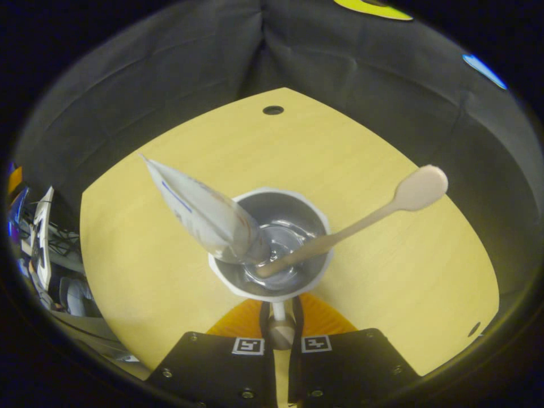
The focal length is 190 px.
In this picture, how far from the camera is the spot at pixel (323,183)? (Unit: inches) 12.1 inches from the camera.
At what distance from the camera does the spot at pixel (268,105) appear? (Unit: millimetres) Its depth is about 448 millimetres.
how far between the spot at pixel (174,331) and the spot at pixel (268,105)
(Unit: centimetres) 62.3 centimetres or so.
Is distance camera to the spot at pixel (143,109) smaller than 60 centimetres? no
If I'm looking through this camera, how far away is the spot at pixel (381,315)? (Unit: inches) Roughly 7.4 inches.
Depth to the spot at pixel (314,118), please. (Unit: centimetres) It's about 40.7 centimetres away.
